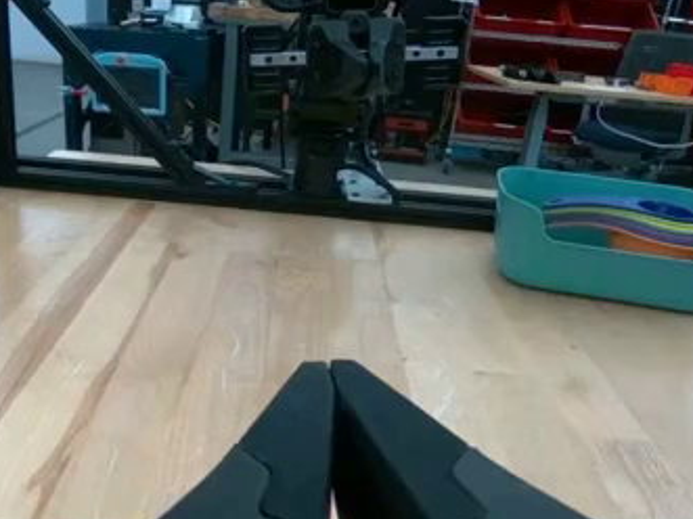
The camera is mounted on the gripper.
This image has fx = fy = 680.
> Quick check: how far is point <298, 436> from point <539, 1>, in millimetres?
Around 4623 mm
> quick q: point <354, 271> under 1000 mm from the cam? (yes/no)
Yes
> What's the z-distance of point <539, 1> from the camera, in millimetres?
Around 4268 mm
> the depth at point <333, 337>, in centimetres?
Around 48.5 cm
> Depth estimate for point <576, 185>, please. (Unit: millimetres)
Around 701 mm
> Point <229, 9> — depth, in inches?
Around 103.5 in
